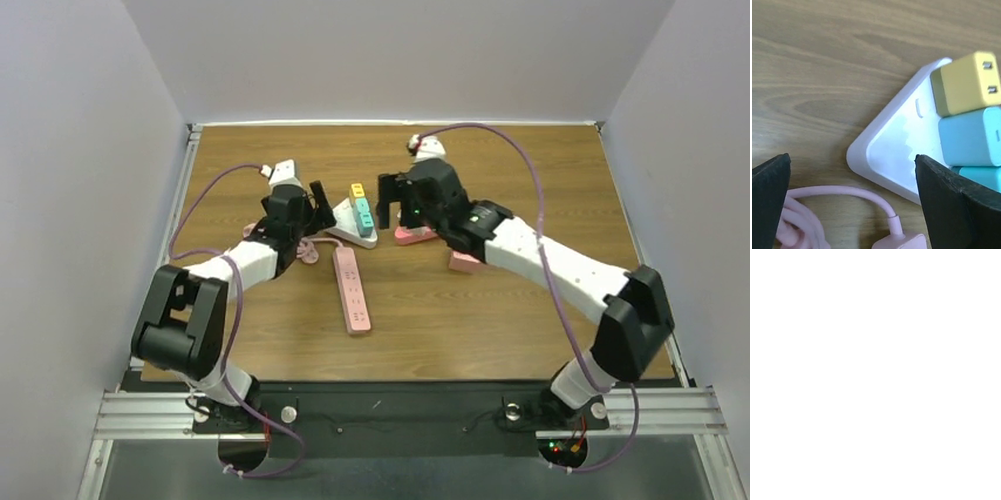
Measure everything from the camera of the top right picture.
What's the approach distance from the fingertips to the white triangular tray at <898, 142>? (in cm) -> 2.9cm
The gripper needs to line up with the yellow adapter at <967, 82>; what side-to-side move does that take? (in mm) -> 83mm to the right
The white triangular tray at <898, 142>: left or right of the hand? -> Right
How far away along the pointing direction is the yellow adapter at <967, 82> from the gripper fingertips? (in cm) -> 5.9cm
